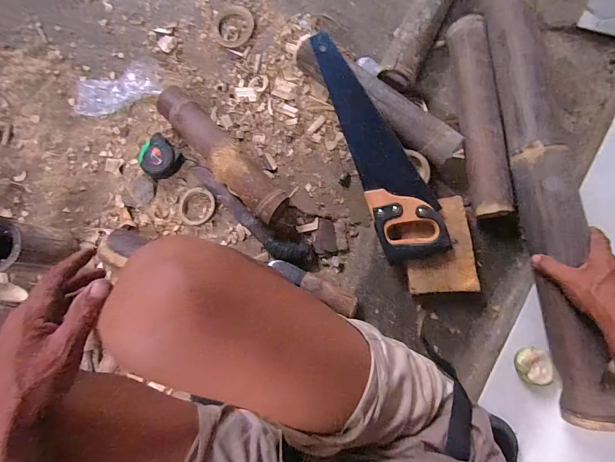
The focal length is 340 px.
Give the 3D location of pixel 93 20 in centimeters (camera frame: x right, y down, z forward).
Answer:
(-48.5, -47.8, 76.7)

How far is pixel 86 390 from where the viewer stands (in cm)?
30.0

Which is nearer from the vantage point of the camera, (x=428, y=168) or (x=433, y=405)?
(x=433, y=405)

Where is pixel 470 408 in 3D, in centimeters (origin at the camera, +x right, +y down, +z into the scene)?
(18.3, 20.0, 38.5)

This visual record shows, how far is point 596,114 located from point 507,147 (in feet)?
0.608

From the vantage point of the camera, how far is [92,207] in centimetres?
73.6

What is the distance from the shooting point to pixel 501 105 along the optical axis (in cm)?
59.2

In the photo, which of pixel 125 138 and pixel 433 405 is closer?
pixel 433 405

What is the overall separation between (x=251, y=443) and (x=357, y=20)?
78.5cm

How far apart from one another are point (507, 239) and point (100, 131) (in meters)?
0.865

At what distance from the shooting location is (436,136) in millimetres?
615

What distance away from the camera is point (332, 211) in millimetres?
683

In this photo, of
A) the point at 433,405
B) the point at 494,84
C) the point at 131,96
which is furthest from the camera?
the point at 131,96

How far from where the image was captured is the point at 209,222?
0.706 metres

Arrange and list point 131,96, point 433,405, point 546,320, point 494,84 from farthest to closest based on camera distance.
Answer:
point 131,96
point 494,84
point 546,320
point 433,405

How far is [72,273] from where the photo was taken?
1.107 feet

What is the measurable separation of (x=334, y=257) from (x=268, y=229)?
143mm

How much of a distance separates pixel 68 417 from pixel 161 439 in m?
0.100

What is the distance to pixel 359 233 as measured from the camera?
0.673 meters

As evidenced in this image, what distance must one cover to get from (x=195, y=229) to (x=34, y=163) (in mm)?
388

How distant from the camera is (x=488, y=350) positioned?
0.607m

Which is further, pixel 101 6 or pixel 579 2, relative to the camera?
pixel 101 6

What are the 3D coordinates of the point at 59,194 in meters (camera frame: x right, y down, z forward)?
(-0.542, -0.079, 0.741)
